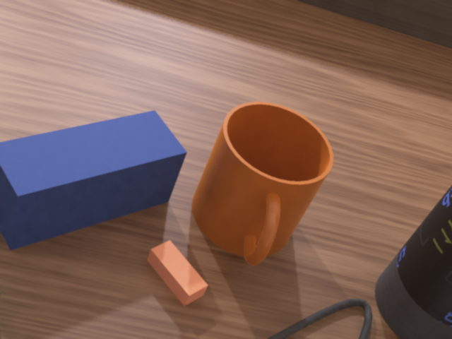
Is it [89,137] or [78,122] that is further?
[78,122]

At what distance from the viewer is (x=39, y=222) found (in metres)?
0.467

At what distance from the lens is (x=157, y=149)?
504 millimetres

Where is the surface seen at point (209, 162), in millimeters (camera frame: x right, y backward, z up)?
(-13, -523, 6)

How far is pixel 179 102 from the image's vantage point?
0.650m

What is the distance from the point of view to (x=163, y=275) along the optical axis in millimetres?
492

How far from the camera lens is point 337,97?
74.2 centimetres

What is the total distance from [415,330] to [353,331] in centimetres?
4.8

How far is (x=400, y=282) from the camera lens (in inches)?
20.27

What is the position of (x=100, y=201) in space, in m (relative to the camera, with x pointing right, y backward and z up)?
(-0.094, -0.493, -0.024)

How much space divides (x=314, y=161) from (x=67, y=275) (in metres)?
0.216

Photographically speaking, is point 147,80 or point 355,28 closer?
point 147,80

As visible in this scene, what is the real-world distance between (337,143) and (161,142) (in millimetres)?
238

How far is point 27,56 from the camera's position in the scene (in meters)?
0.628

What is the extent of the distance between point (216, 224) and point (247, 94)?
0.693ft

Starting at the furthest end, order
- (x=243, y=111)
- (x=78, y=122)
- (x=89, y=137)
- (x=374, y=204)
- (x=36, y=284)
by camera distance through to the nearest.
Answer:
(x=374, y=204) → (x=78, y=122) → (x=243, y=111) → (x=89, y=137) → (x=36, y=284)

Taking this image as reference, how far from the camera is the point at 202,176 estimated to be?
538 millimetres
